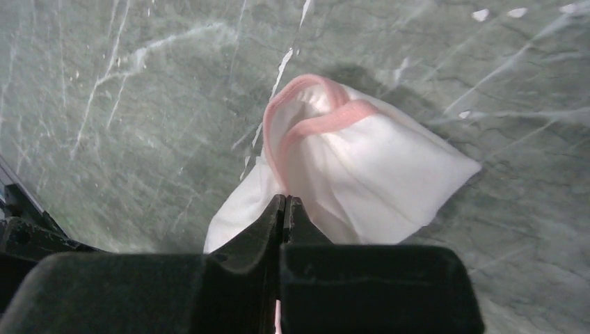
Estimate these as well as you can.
please estimate depth for the spot at pixel <267, 186>
Approximately 16.2cm
How far from the camera would you say the spot at pixel <83, 87> is?
Approximately 25.9cm
Please compare the spot at pixel <26, 115> and the spot at pixel <147, 40> and say which is nearer to the camera.
The spot at pixel <147, 40>
Which of the two, the spot at pixel <492, 118> or the spot at pixel <140, 304>, is further from the camera?
The spot at pixel <492, 118>
Give the depth of the spot at pixel <57, 220> relative to the camera.
Approximately 36.5cm
how far is it the spot at pixel <57, 220> to the spot at pixel <26, 115>
Approximately 12.7cm
What is the direct line distance between the spot at pixel <83, 87> and the spot at pixel <140, 304>?
Approximately 29.7cm
